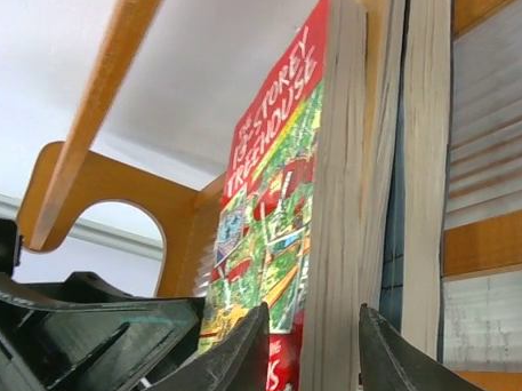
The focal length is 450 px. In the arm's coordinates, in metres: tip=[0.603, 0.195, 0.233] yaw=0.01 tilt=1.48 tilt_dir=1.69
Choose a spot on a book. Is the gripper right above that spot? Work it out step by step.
Book: pixel (284, 250)
Spot straight below the gripper: (314, 317)
Gap right in the picture ≈ -0.013 m
Gap up in the picture ≈ 0.031 m
Picture right, in the arm's axes = (cos(yaw), sin(yaw)) = (cos(0.01), sin(0.01)) = (1.000, 0.010)
Picture up, in the arm's axes = (-sin(yaw), cos(yaw)) = (-0.010, 1.000)
Move = gap right × picture right + gap up × picture up = -0.013 × (1.000, 0.010) + 0.031 × (-0.010, 1.000) = (-0.013, 0.031) m
New position = tip + move = (0.603, 0.195) + (-0.013, 0.031) = (0.590, 0.226) m
Distance to move = √((-0.013)² + 0.031²) = 0.034 m
Lined up (within 0.02 m)? 0.034 ≥ 0.02, so no
